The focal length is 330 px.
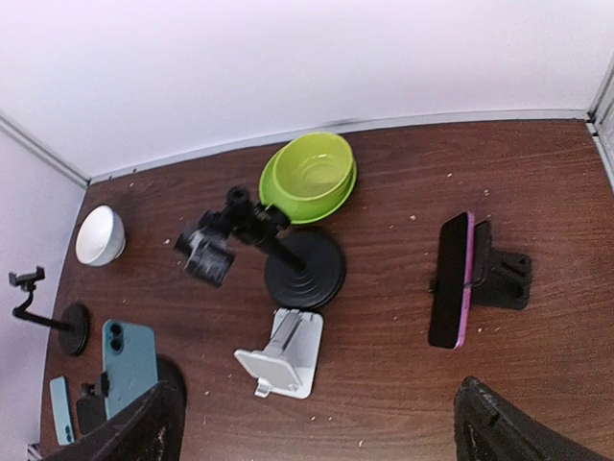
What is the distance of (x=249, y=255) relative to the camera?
479 mm

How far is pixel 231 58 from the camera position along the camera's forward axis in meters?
0.426

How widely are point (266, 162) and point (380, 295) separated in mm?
293

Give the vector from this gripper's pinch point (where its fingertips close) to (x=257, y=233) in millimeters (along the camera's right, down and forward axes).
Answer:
(-50, -49, 198)

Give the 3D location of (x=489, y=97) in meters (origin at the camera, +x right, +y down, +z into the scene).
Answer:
(0.283, -0.208, 0.437)

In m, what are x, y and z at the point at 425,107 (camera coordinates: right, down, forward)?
(0.183, -0.195, 0.479)

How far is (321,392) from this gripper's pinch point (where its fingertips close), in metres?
0.314

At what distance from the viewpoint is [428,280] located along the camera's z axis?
1.269 feet

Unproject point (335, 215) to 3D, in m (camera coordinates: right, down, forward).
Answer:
(0.033, -0.018, 0.463)

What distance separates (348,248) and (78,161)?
718 mm

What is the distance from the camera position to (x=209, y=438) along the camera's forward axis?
379 millimetres

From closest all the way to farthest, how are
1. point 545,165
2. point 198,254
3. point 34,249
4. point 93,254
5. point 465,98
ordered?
point 198,254 → point 545,165 → point 465,98 → point 93,254 → point 34,249

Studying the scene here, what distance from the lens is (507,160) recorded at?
1.360 feet

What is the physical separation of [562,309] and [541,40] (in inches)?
14.30

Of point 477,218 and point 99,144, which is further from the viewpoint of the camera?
point 99,144

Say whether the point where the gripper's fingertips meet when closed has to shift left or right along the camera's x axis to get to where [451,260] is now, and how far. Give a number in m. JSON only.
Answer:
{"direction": "right", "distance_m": 0.152}

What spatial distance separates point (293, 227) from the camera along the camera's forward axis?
1.567ft

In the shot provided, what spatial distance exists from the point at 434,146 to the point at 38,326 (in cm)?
89.5

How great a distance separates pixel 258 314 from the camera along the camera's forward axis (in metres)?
0.436

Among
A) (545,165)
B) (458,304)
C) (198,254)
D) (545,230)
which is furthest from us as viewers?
(545,165)

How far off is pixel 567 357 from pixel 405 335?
8.48 inches

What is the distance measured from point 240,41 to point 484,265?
416mm

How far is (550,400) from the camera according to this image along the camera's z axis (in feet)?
0.906

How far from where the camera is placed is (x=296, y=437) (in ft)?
1.156

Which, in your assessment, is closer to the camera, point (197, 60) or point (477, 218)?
point (477, 218)

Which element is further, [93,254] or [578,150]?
[93,254]

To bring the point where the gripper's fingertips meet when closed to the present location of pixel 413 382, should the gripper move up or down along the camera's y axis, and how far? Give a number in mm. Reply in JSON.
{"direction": "down", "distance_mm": 128}
